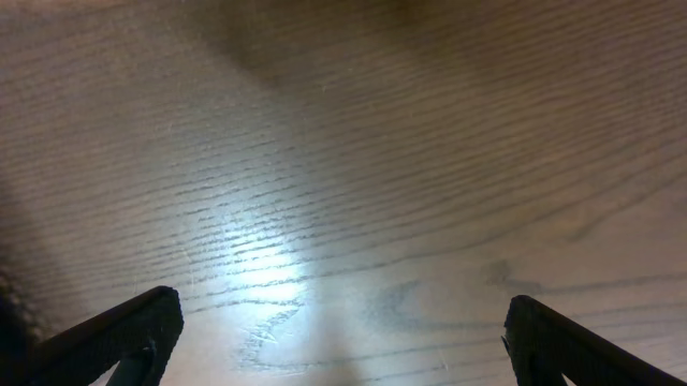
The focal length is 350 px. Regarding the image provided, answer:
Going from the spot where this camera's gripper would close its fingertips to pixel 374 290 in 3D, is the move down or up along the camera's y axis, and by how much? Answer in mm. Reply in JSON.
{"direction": "down", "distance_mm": 26}

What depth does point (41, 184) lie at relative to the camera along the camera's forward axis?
0.590 ft

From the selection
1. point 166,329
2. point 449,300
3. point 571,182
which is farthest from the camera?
point 449,300

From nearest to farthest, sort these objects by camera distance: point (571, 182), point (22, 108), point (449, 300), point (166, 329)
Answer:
point (166, 329)
point (22, 108)
point (571, 182)
point (449, 300)

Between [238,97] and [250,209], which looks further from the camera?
[250,209]

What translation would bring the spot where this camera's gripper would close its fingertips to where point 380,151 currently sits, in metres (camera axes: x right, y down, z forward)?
(0.022, -0.056, 0.093)

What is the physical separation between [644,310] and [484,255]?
131 mm

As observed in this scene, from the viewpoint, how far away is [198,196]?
188 millimetres

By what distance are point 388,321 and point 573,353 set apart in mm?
165

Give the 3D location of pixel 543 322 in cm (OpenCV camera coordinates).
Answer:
(4.6, 3.0, 7.9)

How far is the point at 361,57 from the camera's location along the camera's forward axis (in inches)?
6.72

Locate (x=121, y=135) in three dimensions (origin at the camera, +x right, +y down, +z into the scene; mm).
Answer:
(-110, -28, 175)

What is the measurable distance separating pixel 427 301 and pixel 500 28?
162 millimetres

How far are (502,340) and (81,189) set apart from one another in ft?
0.902

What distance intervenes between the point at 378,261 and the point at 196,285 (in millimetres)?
109

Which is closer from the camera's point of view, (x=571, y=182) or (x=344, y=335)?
(x=571, y=182)

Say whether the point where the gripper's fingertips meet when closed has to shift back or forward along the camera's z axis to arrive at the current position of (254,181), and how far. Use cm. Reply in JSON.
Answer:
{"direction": "forward", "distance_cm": 9.3}

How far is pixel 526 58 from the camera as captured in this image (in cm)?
17.7

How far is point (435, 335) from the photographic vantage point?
232 mm

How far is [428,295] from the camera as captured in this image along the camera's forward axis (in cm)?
22.1

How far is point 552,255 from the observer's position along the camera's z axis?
217 mm

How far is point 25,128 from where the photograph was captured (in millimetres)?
170

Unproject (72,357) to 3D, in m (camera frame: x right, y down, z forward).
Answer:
(-0.048, 0.030, 0.062)

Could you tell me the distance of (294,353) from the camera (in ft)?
0.748

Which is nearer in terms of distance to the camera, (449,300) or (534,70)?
(534,70)

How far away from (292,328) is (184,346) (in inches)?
2.75

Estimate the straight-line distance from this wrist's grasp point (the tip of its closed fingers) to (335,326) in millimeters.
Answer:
139
